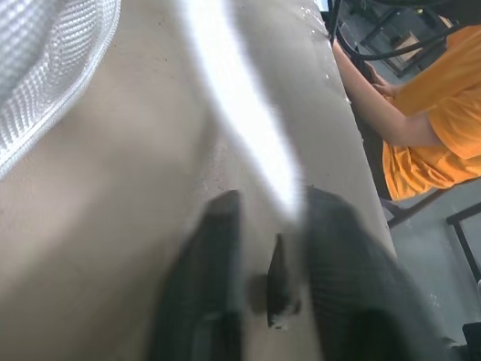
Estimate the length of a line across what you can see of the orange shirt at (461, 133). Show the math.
Actual size ≈ 31.0 cm
Opposite edges: (442, 56), (472, 177)
Size in pixels = √((472 − 442)² + (177 − 56)²) = 125 px
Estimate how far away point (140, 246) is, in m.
0.087
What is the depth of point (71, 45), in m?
0.074
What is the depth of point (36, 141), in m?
0.083
